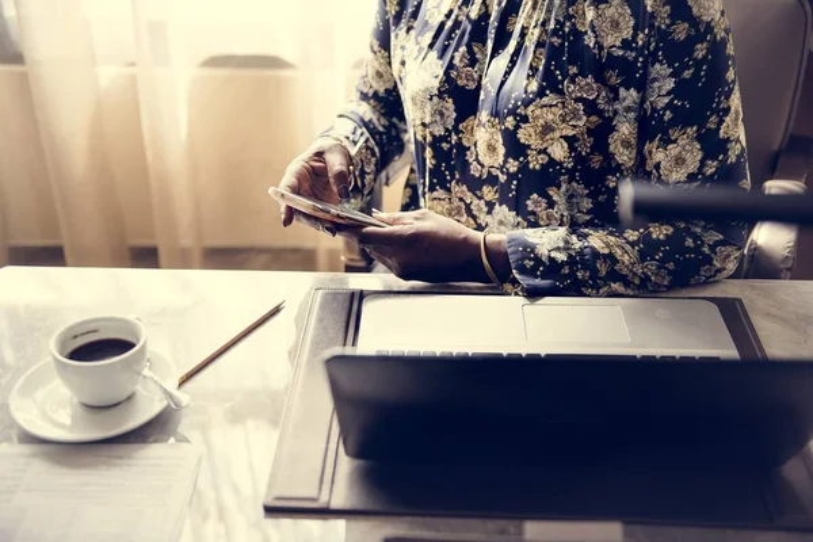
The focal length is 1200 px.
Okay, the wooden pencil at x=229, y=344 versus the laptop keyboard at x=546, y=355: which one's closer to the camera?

laptop keyboard

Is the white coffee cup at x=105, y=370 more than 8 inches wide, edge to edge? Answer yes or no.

No

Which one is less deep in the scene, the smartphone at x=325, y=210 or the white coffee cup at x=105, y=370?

white coffee cup

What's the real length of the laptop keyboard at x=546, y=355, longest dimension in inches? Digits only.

11

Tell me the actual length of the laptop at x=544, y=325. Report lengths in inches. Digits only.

15

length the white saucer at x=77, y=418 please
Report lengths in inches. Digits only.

6

